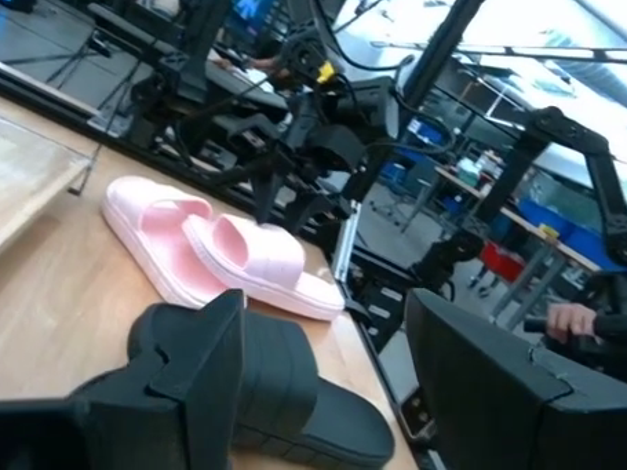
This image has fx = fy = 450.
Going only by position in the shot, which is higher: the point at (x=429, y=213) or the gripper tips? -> the point at (x=429, y=213)
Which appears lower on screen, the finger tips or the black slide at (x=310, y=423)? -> the black slide at (x=310, y=423)
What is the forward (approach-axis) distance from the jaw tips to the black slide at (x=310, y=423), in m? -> 0.158
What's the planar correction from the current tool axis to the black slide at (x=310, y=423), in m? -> right by 0.008 and down by 0.189
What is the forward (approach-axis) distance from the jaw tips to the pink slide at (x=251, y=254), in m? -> 0.313
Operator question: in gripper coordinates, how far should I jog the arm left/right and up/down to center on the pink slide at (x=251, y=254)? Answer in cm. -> left by 4.5 and down by 12.3
